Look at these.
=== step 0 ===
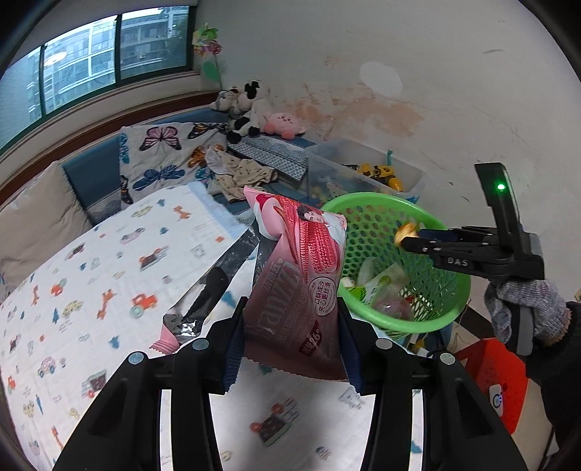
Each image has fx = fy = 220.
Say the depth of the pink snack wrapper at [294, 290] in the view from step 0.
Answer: Roughly 10.3 cm.
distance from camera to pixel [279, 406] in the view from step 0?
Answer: Roughly 18.1 cm.
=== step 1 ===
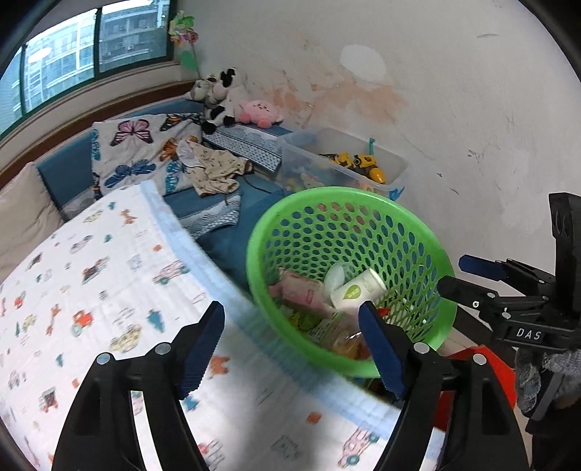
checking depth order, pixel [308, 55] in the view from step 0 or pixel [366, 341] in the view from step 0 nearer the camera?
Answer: Pixel [366, 341] in the view from step 0.
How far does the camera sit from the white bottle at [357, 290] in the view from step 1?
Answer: Roughly 36.0 cm.
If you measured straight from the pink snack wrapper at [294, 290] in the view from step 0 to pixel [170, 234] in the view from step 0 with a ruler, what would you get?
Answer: Roughly 32.3 cm.
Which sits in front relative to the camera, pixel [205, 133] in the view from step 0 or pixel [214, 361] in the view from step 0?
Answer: Pixel [214, 361] in the view from step 0.
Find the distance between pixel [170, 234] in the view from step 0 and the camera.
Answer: Roughly 34.7 cm.
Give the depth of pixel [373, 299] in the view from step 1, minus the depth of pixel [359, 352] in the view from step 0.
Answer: 28.0 cm.
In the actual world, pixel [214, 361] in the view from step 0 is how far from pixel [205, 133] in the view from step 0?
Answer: Roughly 120.6 cm.
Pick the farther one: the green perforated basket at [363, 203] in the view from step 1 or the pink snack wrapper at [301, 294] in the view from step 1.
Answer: The green perforated basket.
